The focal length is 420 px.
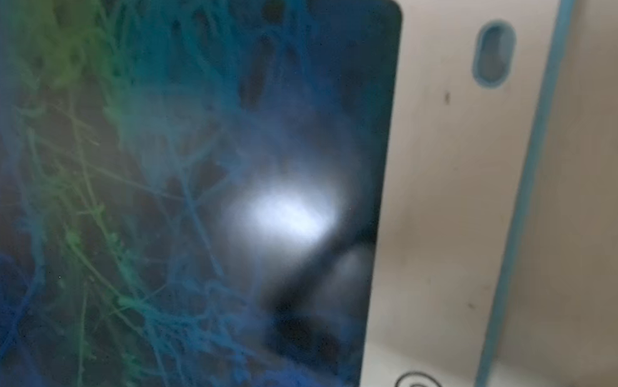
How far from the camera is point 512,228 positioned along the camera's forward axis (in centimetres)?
8.6

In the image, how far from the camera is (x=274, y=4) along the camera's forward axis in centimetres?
9.3

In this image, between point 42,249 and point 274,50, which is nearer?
point 274,50

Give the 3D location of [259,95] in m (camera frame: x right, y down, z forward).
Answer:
(-0.011, -0.022, 0.101)

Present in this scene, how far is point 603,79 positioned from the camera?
72mm

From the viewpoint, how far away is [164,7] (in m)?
0.10

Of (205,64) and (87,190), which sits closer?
(205,64)

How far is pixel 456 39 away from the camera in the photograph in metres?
0.08

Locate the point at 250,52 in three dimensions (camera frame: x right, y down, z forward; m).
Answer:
(-0.013, -0.030, 0.098)

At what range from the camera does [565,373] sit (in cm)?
9.0

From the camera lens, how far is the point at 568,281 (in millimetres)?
84

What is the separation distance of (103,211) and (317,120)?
7.3 centimetres

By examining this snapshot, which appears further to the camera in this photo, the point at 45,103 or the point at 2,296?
the point at 2,296

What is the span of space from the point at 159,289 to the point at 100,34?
0.07 m

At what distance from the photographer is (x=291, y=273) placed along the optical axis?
11.2 centimetres

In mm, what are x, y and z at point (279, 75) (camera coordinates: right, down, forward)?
(-6, -25, 97)

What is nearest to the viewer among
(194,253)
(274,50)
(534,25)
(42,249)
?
(534,25)

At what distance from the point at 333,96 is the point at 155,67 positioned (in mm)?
47

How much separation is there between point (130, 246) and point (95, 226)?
0.01 meters

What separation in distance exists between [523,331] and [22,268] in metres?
0.16

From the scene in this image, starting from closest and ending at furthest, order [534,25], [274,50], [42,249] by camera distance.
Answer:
[534,25] → [274,50] → [42,249]

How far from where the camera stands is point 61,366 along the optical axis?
16.3 cm
